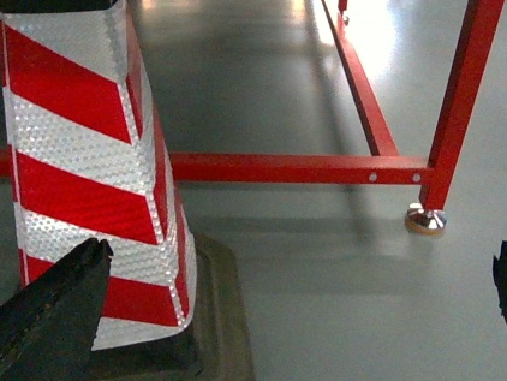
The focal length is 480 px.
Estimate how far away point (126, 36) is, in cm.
49.8
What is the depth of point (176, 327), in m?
0.624
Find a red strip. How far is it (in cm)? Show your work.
Position in the image: (43, 77)
Edge pixels: (6, 57), (124, 119)
Size in pixels = √((124 - 6)² + (119 - 57)²) = 133 px
True size ≈ 12.4 cm
Depth = focal length × true size / size in pixels = 480 × 12.4 / 133 = 44.8 cm
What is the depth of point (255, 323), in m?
0.775
